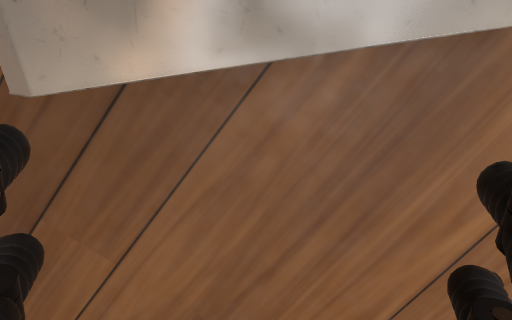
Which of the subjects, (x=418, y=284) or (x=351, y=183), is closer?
(x=351, y=183)

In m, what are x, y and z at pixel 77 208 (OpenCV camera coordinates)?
(-0.256, 0.070, 0.618)

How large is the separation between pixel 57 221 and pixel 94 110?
185 millimetres

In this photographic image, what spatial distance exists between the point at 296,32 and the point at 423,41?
0.208m

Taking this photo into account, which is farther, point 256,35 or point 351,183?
point 351,183

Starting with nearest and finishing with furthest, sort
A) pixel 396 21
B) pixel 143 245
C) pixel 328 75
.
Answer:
pixel 396 21 < pixel 328 75 < pixel 143 245

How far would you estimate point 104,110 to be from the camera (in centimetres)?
56.1

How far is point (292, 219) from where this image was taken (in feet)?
2.001

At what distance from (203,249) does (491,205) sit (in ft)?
1.806

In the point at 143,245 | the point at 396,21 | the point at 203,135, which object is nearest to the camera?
the point at 396,21

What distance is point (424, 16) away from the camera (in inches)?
14.96

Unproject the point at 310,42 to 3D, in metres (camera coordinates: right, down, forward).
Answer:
(0.049, -0.106, 0.389)

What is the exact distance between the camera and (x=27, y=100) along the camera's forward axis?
0.560m

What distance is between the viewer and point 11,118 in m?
0.570

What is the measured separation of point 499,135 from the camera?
21.71 inches

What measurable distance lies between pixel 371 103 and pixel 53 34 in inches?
14.39

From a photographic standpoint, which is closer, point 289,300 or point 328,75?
point 328,75

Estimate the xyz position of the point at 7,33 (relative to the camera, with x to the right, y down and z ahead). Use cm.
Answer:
(-22.8, -11.6, 39.5)

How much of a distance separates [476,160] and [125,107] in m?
0.464

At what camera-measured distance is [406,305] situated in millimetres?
658

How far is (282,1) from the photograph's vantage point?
37.7cm

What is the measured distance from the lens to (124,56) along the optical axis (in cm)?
39.6
